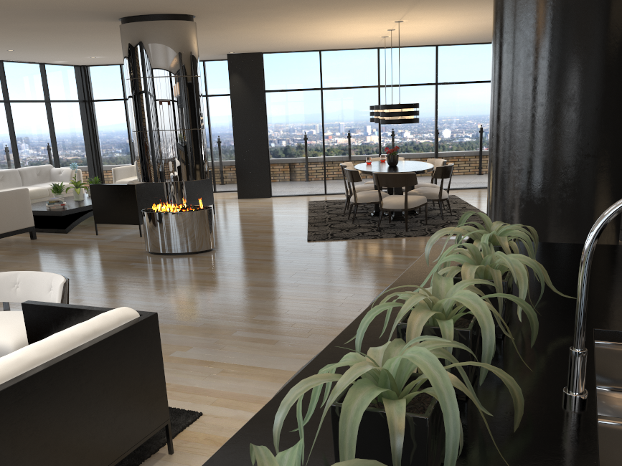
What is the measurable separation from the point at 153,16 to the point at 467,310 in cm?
679

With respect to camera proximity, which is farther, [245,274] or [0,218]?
[0,218]

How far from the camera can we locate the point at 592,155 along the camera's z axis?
3.50 meters

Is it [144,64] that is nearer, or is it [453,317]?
[453,317]

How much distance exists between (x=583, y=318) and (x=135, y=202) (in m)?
8.40

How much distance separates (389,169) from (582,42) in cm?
594

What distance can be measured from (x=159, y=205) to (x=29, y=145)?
583cm

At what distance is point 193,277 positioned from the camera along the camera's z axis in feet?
21.9

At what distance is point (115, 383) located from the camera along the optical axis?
2712mm

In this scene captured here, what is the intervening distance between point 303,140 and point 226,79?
7.70ft

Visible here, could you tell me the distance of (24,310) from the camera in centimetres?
326

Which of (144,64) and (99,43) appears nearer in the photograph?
(144,64)

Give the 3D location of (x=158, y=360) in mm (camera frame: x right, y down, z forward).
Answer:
(-728, 612, 2999)

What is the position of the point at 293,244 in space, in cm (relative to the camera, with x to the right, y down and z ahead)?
(-22, 15, 810)

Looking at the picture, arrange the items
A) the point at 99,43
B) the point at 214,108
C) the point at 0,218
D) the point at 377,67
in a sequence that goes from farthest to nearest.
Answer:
the point at 214,108 → the point at 377,67 → the point at 99,43 → the point at 0,218

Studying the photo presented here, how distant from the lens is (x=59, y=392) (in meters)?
2.42

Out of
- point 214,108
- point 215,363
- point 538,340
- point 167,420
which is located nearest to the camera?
point 538,340

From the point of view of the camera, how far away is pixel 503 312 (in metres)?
1.55

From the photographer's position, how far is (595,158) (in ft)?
11.5

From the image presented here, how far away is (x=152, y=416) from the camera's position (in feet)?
9.71

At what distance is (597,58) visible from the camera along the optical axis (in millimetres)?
3401

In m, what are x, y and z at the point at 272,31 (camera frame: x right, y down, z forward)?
(-0.53, -2.82, 9.19)

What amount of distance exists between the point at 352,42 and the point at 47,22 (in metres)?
5.30
